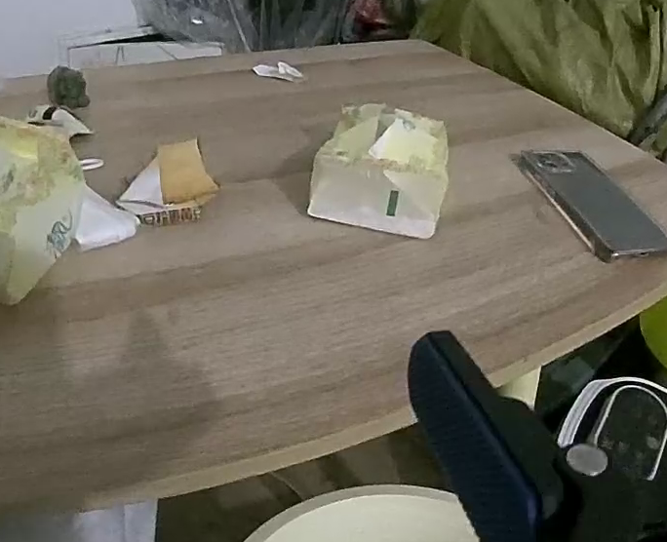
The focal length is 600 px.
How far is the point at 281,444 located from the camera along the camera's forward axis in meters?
0.270

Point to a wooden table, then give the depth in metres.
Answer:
(273, 294), 0.358 metres

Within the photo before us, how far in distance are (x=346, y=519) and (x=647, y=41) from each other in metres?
0.701

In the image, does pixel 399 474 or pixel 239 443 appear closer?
pixel 239 443

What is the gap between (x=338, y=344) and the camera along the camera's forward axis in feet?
1.082

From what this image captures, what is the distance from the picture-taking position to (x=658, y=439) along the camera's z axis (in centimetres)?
75.5

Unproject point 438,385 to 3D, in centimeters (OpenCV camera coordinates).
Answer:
(2.0, 2.1, 10.9)

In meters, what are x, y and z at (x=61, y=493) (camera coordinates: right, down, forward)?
(-0.110, 0.101, 0.227)

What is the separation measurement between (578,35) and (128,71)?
601 millimetres

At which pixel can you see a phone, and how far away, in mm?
(590, 202), 465 mm

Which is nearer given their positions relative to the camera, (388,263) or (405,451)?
(388,263)

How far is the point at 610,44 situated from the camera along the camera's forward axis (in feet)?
2.327

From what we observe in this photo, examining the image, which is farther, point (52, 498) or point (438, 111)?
point (438, 111)

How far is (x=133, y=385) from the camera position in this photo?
28.5cm

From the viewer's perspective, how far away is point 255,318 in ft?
1.110

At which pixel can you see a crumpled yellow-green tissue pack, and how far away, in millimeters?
[7,221], 300 millimeters

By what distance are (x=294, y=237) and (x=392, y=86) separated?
1.170 ft

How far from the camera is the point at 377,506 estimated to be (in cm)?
40.8

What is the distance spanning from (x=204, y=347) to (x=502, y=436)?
0.802 ft

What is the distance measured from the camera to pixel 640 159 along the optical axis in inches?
22.52
